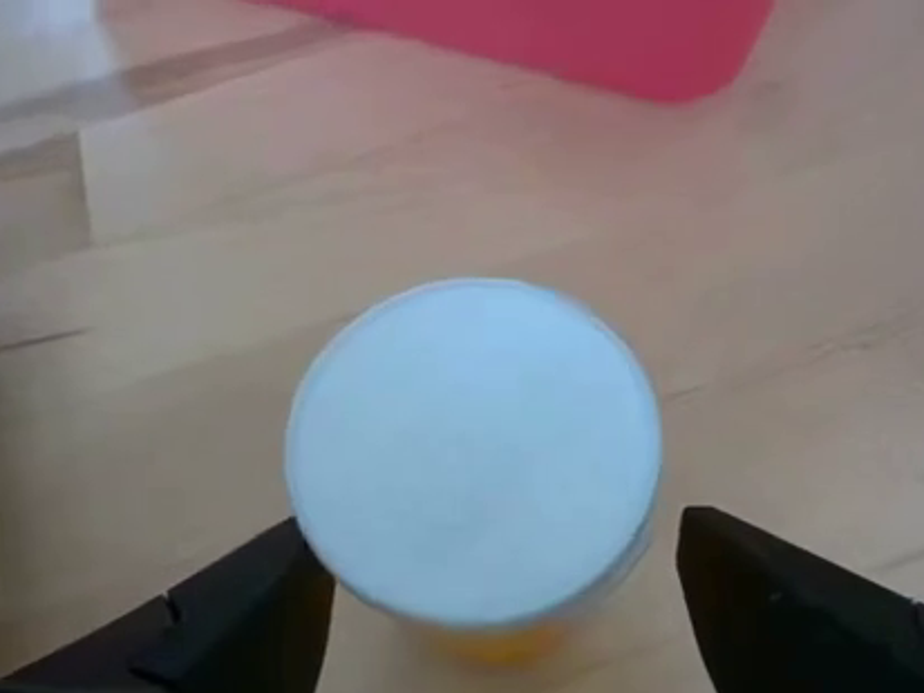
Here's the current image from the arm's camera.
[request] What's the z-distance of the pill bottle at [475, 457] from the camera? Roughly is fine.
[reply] The pill bottle at [475, 457] sits about 8 centimeters away.
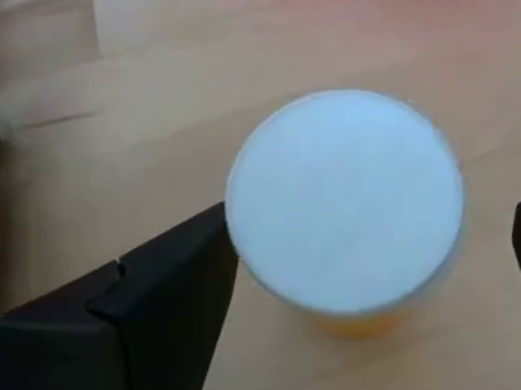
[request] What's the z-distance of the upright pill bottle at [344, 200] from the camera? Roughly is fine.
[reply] The upright pill bottle at [344, 200] sits about 9 centimeters away.
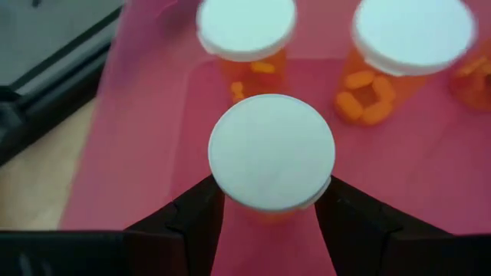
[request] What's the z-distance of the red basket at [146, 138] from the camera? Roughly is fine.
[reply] The red basket at [146, 138] sits about 16 centimeters away.
